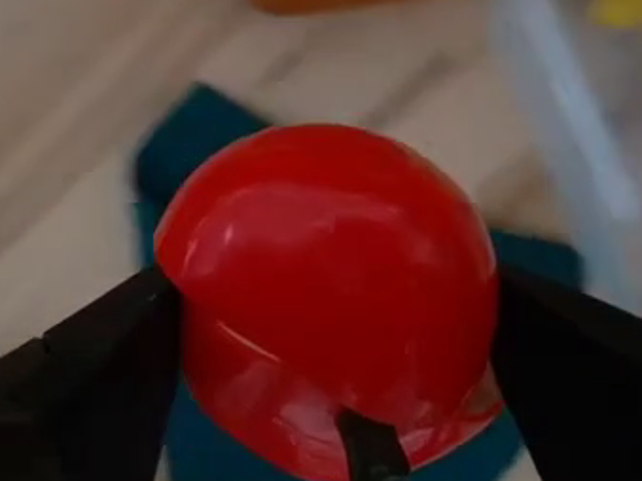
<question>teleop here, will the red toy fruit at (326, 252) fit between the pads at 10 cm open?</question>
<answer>yes</answer>
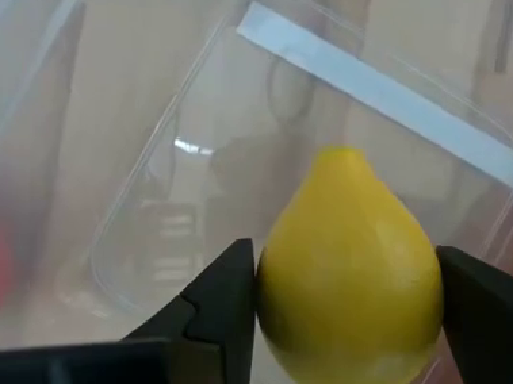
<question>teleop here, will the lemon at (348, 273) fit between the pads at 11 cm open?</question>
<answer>yes</answer>
